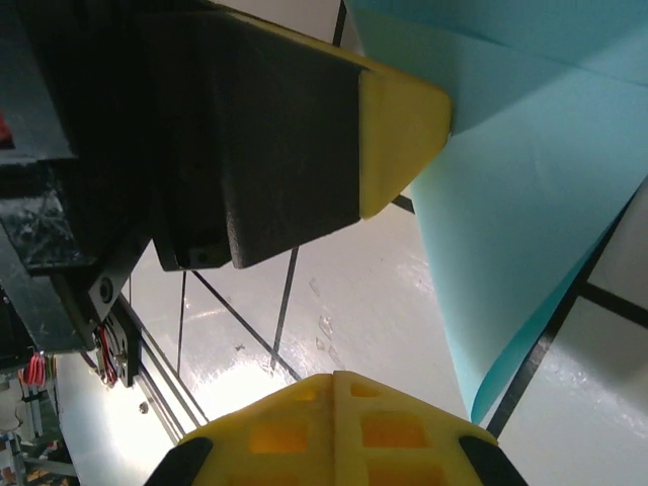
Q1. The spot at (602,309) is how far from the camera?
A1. Around 9.4 cm.

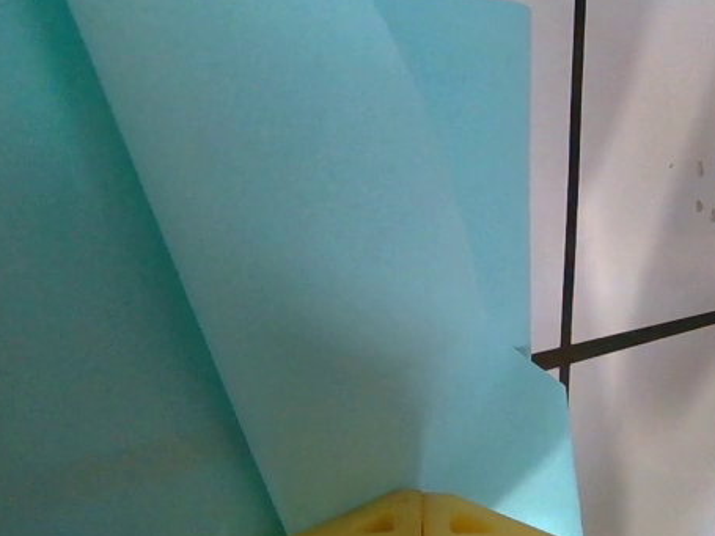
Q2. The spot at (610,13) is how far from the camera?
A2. Around 12.4 cm.

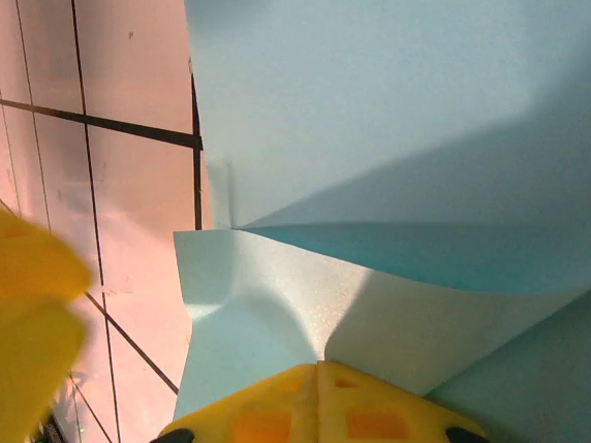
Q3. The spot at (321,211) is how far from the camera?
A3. Around 8.7 cm.

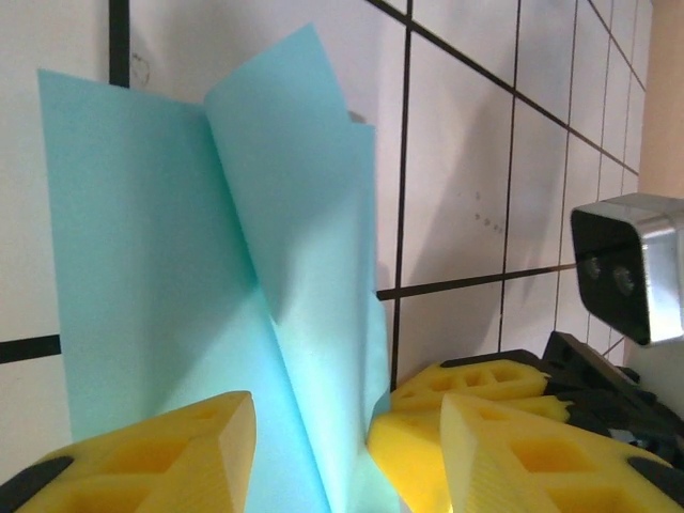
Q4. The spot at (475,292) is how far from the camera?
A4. Around 20.9 cm.

